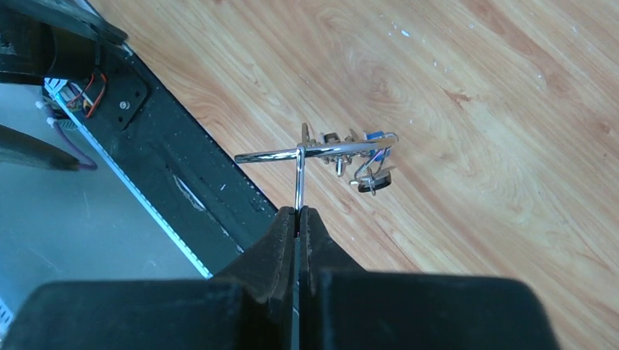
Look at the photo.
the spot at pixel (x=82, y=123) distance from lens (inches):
17.2
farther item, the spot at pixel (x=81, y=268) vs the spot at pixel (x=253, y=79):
spot at pixel (x=81, y=268)
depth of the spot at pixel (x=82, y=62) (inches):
15.2
